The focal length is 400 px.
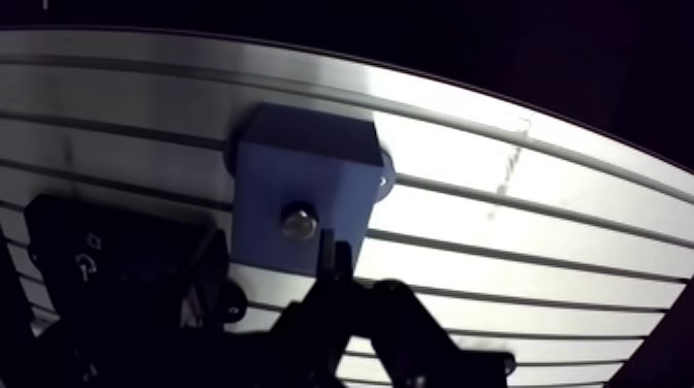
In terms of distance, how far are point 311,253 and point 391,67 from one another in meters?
0.126

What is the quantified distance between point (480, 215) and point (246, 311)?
0.224 metres

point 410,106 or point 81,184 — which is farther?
point 81,184

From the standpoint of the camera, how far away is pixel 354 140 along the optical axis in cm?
22.2

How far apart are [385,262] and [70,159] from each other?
27.7 cm

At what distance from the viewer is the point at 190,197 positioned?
0.958ft

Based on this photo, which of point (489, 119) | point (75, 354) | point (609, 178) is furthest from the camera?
point (609, 178)

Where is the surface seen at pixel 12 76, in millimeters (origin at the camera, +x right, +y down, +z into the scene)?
(-271, -105, 228)

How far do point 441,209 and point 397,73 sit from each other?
4.30 inches

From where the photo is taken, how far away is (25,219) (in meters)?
0.276

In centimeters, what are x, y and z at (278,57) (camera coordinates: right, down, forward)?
(-4.1, -9.3, 23.6)

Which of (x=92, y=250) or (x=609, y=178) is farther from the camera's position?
(x=92, y=250)

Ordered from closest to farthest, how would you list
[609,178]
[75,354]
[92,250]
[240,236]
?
[75,354]
[240,236]
[609,178]
[92,250]

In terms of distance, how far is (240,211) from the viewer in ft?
0.690

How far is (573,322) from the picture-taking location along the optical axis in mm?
367

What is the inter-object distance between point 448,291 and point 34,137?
1.279 feet

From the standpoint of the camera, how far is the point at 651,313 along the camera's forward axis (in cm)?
37.2

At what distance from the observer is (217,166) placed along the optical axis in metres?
0.275

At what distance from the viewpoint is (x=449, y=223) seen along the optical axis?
0.981ft

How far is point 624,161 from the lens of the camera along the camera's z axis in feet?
0.880

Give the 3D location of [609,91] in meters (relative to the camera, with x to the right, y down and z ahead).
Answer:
(0.807, -0.344, 0.963)

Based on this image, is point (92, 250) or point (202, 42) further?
point (92, 250)

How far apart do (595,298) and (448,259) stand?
191mm
